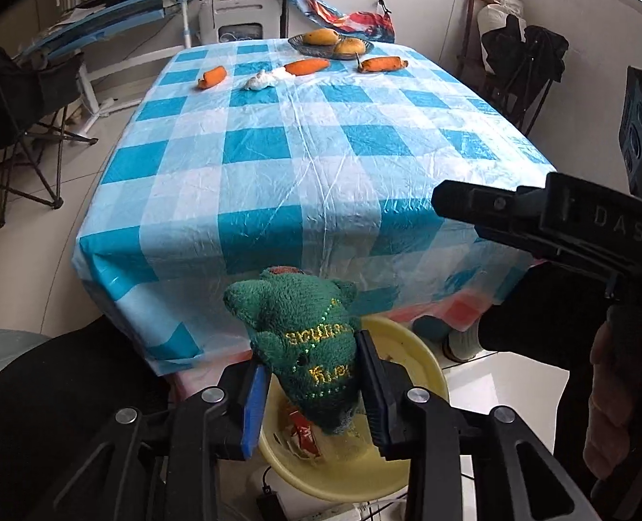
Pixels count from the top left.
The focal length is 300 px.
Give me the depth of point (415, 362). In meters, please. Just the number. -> 0.327
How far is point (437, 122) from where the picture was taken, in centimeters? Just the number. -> 28.3
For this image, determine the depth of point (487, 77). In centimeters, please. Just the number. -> 95.5
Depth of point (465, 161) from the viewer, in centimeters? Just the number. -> 24.0
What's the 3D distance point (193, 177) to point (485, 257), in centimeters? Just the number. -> 28.7
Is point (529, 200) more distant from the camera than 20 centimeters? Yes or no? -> no
